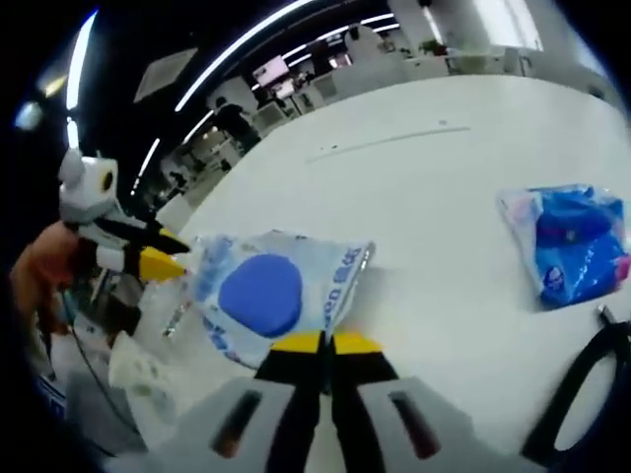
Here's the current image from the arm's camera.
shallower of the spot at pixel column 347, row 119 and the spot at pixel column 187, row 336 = spot at pixel column 187, row 336
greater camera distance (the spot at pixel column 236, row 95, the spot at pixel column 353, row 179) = spot at pixel column 236, row 95
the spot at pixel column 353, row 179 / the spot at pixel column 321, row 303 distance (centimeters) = 16.8
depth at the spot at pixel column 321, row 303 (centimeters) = 13.5
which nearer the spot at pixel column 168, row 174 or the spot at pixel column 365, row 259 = spot at pixel column 365, row 259
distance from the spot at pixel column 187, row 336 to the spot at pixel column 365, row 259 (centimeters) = 23.3
